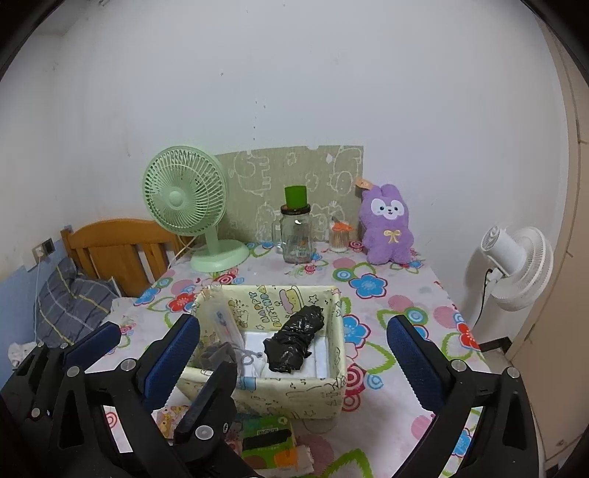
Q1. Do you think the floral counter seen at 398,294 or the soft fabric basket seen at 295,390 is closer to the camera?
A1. soft fabric basket

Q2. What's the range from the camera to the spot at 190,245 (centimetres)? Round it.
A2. 71

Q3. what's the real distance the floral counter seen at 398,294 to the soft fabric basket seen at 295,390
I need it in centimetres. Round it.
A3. 32

